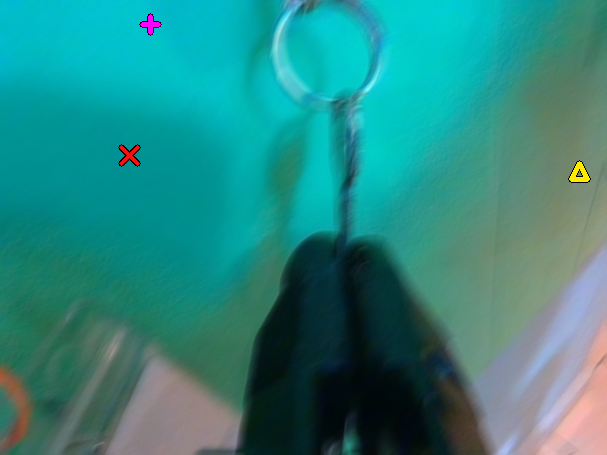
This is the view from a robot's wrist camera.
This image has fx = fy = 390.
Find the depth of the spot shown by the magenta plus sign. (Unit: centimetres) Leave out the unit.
7.4
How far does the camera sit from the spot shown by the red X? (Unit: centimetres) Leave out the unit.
8.2
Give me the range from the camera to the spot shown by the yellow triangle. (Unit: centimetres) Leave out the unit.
22.4
